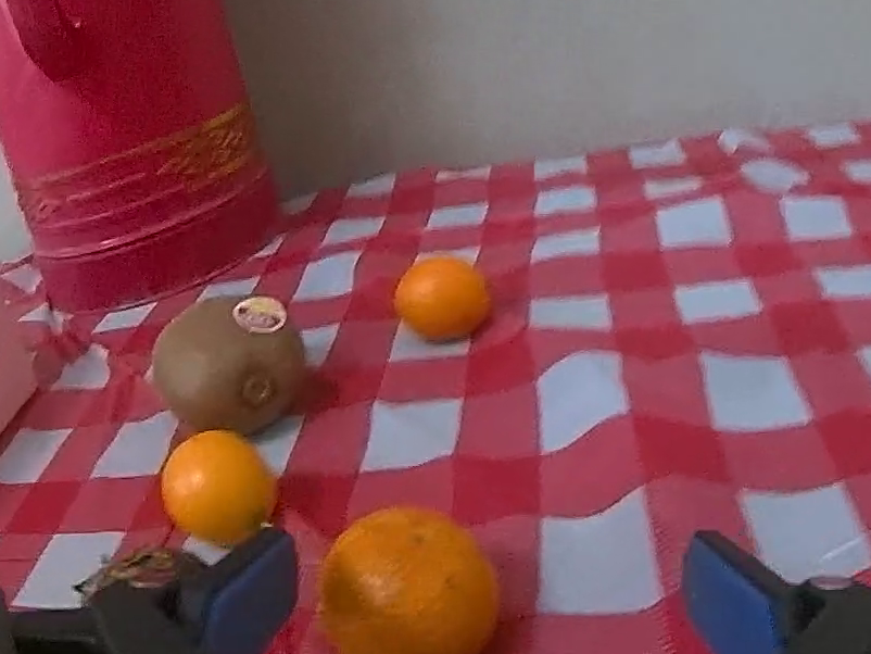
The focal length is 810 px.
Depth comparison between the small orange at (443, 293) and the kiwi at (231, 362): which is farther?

The small orange.

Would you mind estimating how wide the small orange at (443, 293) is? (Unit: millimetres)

34mm.

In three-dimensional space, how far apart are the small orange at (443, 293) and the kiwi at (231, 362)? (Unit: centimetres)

8.4cm.

